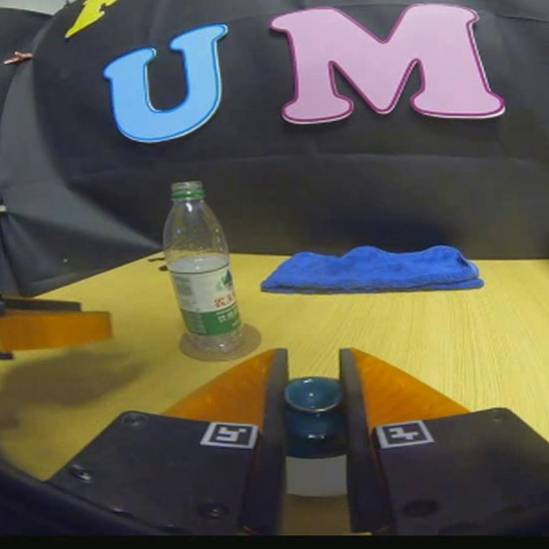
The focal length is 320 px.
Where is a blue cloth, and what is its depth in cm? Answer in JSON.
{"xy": [370, 270], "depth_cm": 54.2}
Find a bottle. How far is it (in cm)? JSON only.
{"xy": [195, 247], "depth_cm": 31.5}
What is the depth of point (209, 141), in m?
0.60
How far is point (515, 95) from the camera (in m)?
0.42
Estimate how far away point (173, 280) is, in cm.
32.8
